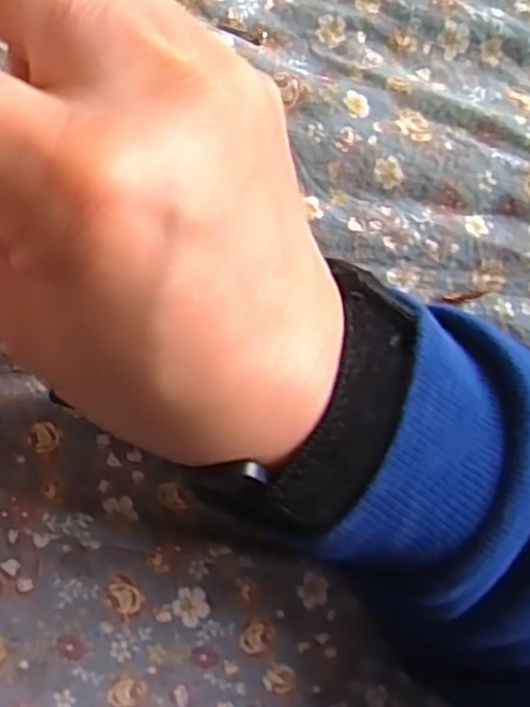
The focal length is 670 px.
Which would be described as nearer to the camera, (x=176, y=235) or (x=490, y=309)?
(x=176, y=235)

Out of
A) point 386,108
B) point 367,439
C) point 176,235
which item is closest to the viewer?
point 176,235

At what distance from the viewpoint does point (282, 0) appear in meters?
0.24

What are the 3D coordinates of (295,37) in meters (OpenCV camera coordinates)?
(0.011, -0.118, 0.237)

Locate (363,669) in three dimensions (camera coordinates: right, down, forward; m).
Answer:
(0.036, 0.115, 0.270)

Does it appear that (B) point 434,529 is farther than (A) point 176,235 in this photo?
Yes

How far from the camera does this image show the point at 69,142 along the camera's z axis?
0.329ft

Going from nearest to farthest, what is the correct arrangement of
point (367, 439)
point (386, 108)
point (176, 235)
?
point (176, 235)
point (367, 439)
point (386, 108)

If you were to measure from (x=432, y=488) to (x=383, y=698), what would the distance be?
147 millimetres

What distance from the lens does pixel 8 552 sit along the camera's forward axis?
0.22 meters

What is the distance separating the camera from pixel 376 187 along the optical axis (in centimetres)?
23.4

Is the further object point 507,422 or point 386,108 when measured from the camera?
point 386,108

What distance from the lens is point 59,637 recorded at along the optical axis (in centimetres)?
23.0

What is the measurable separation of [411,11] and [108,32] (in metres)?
0.17

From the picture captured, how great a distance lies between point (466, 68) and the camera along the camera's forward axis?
0.24m

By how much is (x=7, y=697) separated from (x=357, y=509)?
0.15 metres

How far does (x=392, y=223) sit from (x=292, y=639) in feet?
0.49

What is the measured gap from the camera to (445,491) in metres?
0.17

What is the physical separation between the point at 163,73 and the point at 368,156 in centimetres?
13.2

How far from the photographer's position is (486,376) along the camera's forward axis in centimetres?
18.4

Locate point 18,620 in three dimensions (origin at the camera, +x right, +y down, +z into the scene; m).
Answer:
(-0.080, 0.085, 0.226)

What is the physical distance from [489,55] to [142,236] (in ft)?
0.64

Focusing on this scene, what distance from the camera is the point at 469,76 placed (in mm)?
242
